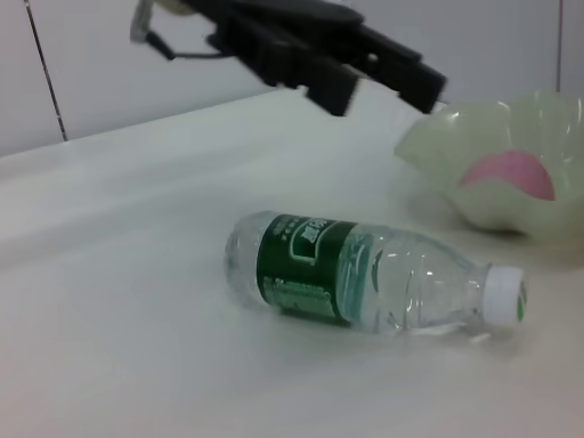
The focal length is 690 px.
Depth estimate for the spot at pixel column 583, row 379, please. Measure in millimeters. A rough figure will do. Leave out the unit.
356

Tell me how far it is between the spot at pixel column 340, row 134 and the spot at pixel column 188, row 435. Measure in millimeters. A rough figure will do. Leave out the unit.
462

is the spot at pixel column 342, row 413 more distant from the lens than the spot at pixel column 340, row 134
(yes/no)
No.

How far into the scene is the spot at pixel column 188, row 435, counting from the camera, in millimeters? A rough figure will do. Leave out the unit.
354

camera to the spot at pixel column 281, row 418 distance pls
Measure in millimeters. A rough figure will do. Leave out the unit.
357

